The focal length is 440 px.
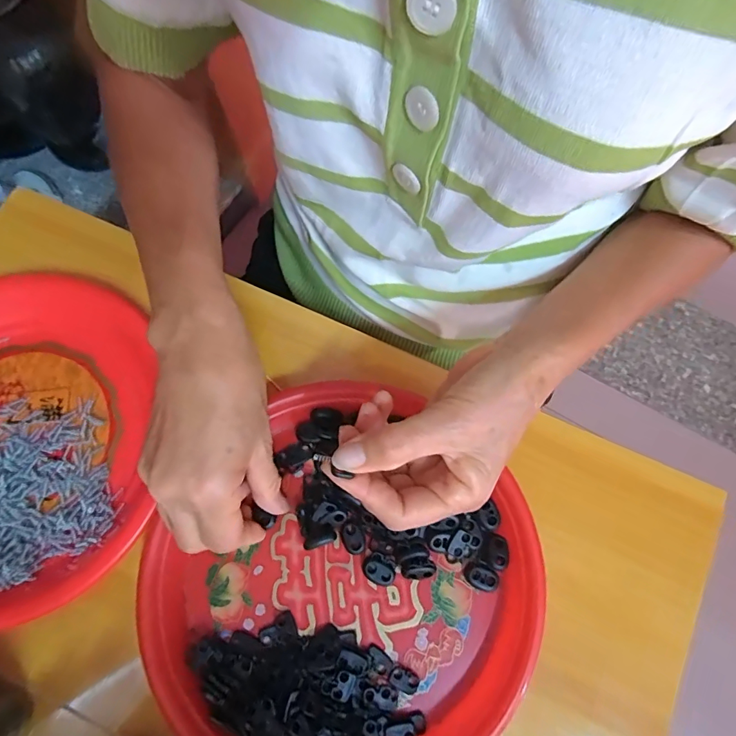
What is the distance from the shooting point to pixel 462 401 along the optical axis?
0.711 ft

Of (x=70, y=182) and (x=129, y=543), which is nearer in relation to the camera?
(x=129, y=543)

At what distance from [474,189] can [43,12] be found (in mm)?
857

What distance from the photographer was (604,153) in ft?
0.571

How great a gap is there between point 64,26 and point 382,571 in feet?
3.101

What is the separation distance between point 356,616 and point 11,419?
27.6 cm

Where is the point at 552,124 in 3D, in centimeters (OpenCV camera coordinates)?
(7.0, -9.1, 17.2)

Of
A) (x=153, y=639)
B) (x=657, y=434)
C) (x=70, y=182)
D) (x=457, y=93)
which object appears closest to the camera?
(x=457, y=93)

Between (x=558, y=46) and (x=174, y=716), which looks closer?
(x=558, y=46)

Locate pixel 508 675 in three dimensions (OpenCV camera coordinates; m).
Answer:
(0.083, 0.181, 0.244)

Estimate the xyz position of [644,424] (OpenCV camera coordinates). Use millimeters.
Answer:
(552, 116, 859)

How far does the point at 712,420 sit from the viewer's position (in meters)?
0.848

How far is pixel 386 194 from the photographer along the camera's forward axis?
0.895ft

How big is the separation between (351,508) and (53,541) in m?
0.196

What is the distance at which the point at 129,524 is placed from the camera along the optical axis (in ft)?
0.911

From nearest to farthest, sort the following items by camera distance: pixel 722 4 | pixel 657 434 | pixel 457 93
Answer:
1. pixel 722 4
2. pixel 457 93
3. pixel 657 434

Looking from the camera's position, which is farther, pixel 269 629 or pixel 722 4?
pixel 269 629

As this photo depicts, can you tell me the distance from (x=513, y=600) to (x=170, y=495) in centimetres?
21.1

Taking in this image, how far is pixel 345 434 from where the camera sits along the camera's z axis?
0.759 ft

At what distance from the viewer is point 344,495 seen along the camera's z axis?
11.28 inches

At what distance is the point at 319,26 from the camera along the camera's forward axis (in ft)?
0.642

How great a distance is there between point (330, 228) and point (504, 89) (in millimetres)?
163

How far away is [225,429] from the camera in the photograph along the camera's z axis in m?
0.227
